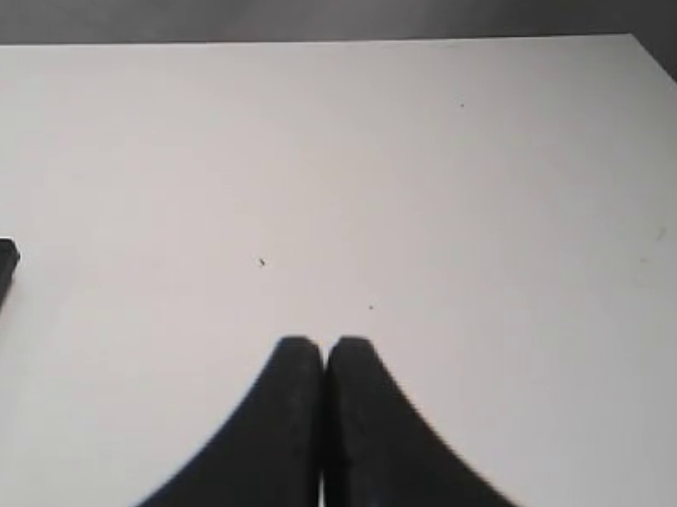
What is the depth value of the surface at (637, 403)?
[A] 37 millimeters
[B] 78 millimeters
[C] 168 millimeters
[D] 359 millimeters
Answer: [D] 359 millimeters
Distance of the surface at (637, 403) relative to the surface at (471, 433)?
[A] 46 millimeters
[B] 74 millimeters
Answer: [B] 74 millimeters
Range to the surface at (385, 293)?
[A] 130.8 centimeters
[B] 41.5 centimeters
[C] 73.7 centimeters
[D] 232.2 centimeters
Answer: [B] 41.5 centimeters
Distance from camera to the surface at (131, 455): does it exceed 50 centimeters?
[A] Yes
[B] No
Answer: [B] No
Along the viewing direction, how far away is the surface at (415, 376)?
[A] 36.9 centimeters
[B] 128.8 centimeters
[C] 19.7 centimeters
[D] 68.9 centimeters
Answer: [A] 36.9 centimeters
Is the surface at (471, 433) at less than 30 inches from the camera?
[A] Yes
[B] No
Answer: [A] Yes
